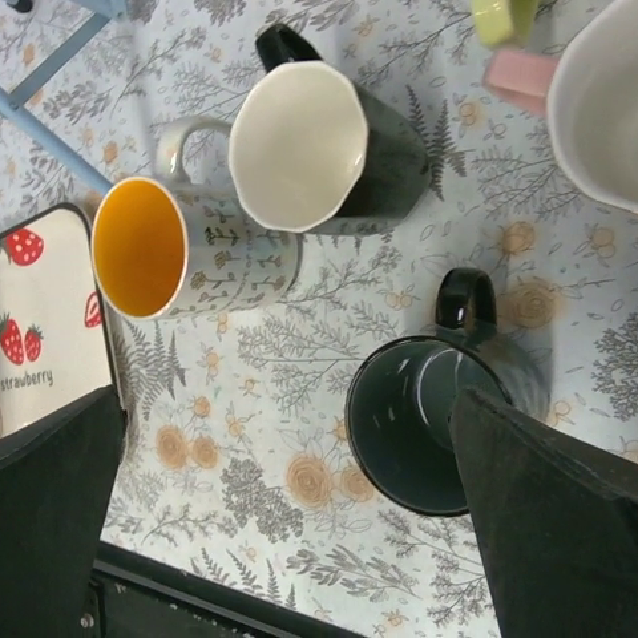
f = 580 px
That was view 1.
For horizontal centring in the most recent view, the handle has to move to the left.
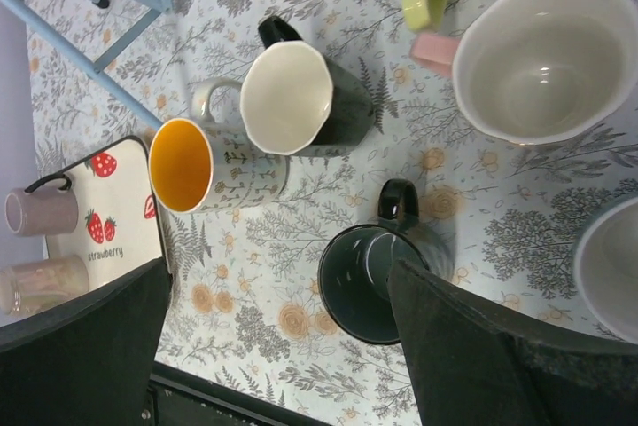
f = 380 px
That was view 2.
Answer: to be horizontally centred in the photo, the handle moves left.
